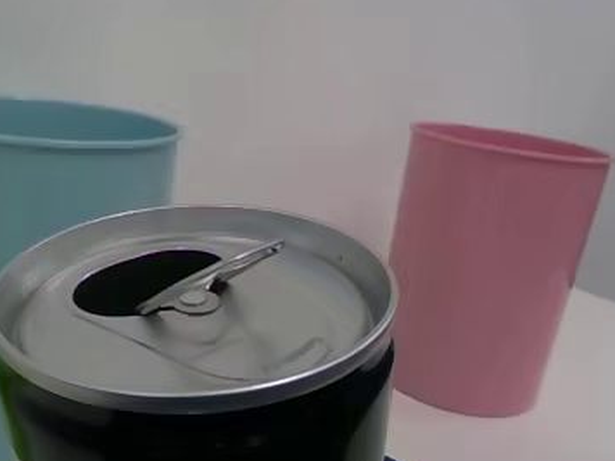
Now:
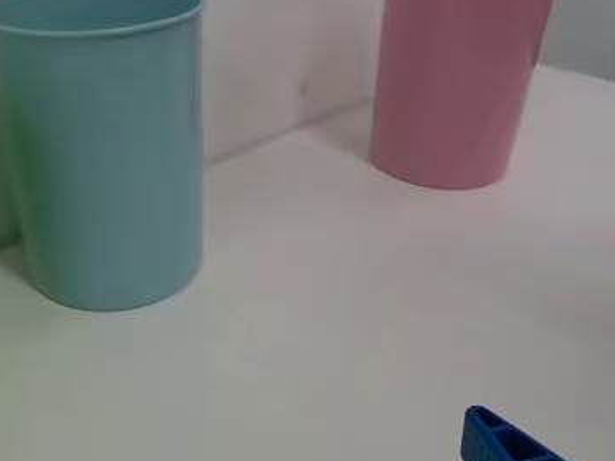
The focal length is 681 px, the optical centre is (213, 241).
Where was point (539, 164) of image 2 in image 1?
[575, 397]
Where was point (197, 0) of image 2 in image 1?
[171, 131]
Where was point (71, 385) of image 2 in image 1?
out of view
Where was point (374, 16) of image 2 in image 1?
[388, 205]
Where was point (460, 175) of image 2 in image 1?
[479, 397]
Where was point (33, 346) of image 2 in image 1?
out of view
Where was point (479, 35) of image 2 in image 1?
[511, 231]
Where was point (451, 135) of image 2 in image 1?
[471, 346]
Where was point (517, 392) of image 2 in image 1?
out of view
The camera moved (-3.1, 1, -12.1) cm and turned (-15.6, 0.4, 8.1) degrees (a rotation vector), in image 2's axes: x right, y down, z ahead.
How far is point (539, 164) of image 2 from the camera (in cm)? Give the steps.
In image 1: (575, 397)
Lens distortion: small
Corrected for the turn = (575, 397) rotated by (15.6, -0.4, -8.1) degrees = (569, 158)
Parallax in x = 569 - 539 = 30 px
Pixels from centre = 569 - 213 = 356 px
Depth = (focal length * move right - pixels from centre * move ahead) / parallax = (681 * (-3.1) - 356 * (-12.1)) / 30 = (-2111.1 - (-4307.6)) / 30 = 2196.5 / 30 = 73.2 cm
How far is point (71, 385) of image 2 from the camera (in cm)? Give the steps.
In image 1: out of view, so can't triangulate
Estimated depth ~ 47.7 cm
